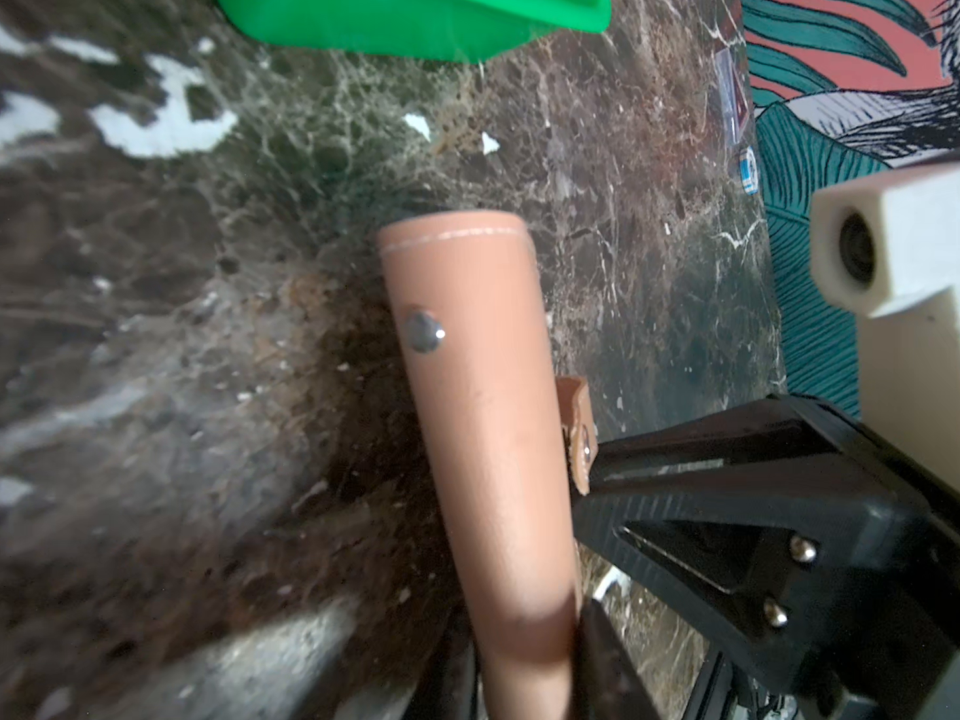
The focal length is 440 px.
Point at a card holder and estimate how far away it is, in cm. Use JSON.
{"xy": [480, 412], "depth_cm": 7.5}
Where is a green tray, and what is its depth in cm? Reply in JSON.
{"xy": [419, 18], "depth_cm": 8.9}
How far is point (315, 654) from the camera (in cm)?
8.8
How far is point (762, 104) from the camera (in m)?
0.539
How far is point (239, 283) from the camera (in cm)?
8.2
